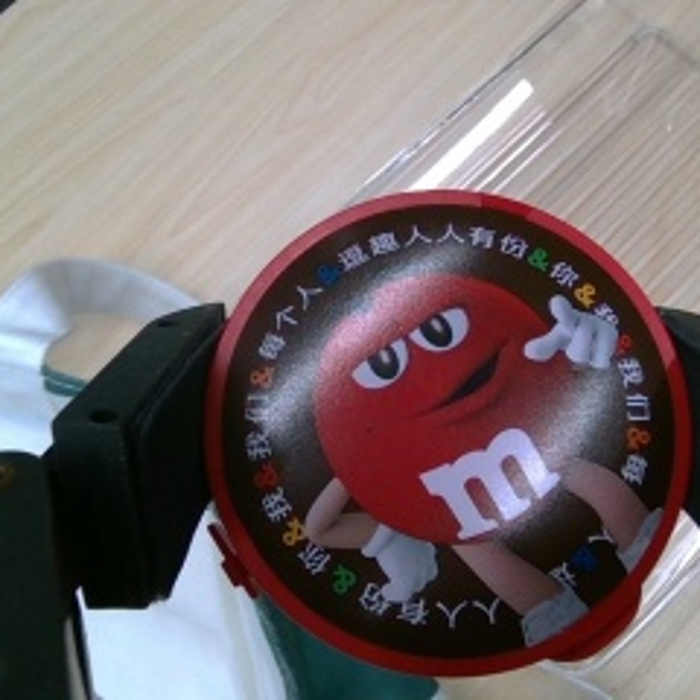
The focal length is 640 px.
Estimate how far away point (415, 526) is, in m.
0.08
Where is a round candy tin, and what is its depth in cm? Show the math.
Position in the image: (450, 403)
Edges: (208, 434), (686, 434)
Size in the image = 686 - 208 = 478 px
Real size ≈ 6.2 cm
Distance from the camera = focal length · real size / size in the image = 640 · 6.2 / 478 = 8.3 cm
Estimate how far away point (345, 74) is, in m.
0.32
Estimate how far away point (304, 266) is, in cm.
8.4
